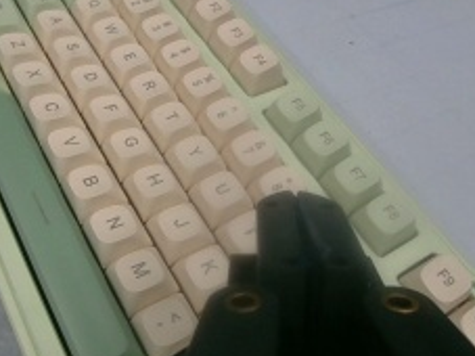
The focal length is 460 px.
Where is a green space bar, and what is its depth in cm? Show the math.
Pixel: (88, 317)
Edges: (22, 242), (72, 217)
Apparent span = √((72 − 22)² + (242 − 217)²) = 56 px
Real span ≈ 1.7 cm
Distance = focal length × real span ÷ apparent span = 460 × 1.7 ÷ 56 = 14.0 cm
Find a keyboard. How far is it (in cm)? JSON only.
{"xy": [128, 114], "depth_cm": 17.3}
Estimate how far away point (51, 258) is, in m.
0.139
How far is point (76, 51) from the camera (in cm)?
18.5
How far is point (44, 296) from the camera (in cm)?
14.2
